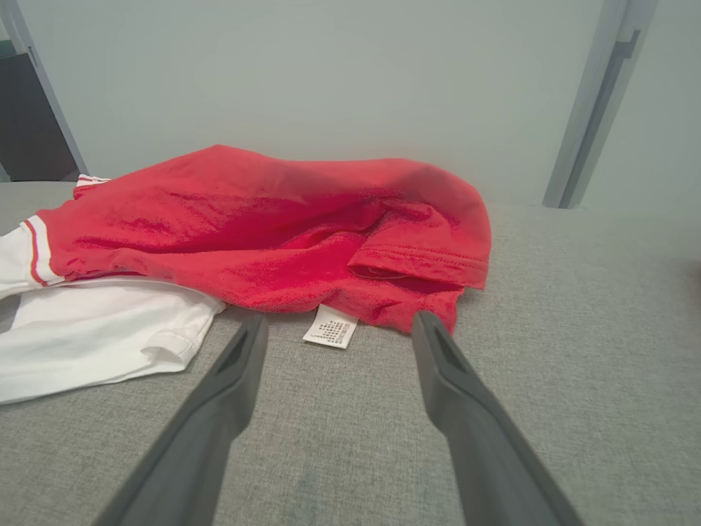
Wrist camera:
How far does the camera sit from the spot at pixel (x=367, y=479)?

14.2 centimeters

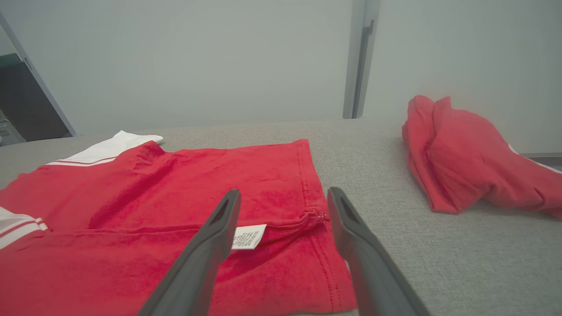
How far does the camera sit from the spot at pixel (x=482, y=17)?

52.3 centimeters

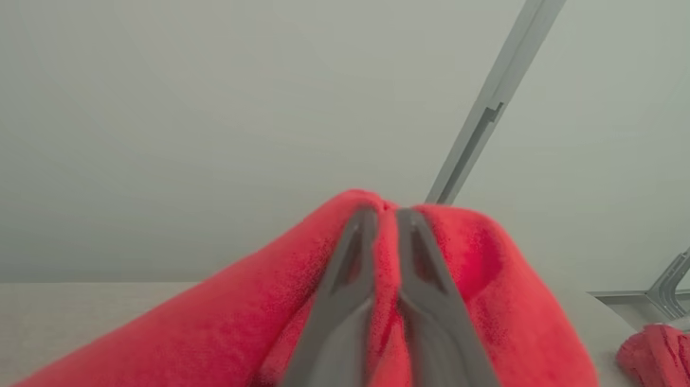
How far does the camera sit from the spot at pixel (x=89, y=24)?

48.2 centimeters

